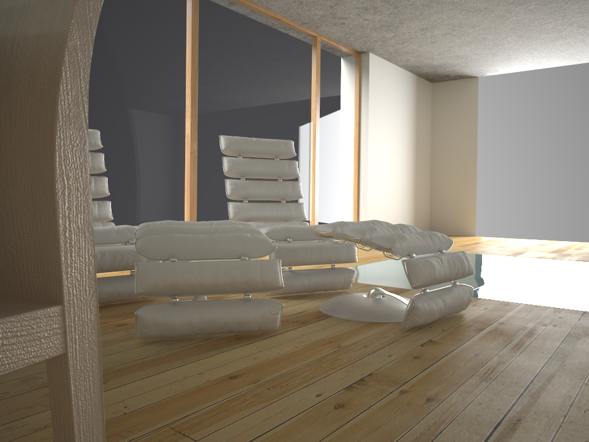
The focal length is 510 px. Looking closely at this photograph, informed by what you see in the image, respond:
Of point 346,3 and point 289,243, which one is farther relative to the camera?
point 346,3

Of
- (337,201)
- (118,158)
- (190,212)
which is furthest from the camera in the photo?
(337,201)

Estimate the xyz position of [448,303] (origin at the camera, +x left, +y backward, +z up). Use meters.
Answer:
(-0.68, -2.26, -0.43)

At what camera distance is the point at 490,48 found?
20.8ft

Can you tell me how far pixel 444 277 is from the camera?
2.23 metres

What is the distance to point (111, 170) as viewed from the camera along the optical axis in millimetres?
3783

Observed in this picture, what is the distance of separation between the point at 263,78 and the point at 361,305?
3321 millimetres

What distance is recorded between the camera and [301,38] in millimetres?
5642

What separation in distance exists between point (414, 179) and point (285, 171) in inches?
183

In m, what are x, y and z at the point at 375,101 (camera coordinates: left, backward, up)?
(-1.07, -6.73, 1.38)

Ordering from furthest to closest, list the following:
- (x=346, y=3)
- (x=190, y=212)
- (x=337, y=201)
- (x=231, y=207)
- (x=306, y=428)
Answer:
1. (x=337, y=201)
2. (x=346, y=3)
3. (x=190, y=212)
4. (x=231, y=207)
5. (x=306, y=428)

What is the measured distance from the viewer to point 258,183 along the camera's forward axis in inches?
134

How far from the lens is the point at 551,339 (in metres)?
2.02

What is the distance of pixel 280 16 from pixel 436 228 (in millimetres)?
4460

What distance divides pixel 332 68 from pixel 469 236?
3.46m

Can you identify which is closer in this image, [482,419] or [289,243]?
[482,419]

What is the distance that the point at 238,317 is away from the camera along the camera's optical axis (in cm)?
196

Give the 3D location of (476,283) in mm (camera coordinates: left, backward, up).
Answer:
(-1206, -3377, -515)

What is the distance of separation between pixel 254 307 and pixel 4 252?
1505 millimetres

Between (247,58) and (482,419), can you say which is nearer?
(482,419)

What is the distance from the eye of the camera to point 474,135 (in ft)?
25.8

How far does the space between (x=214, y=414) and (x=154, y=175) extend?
3055 millimetres

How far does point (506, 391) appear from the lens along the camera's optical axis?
147cm
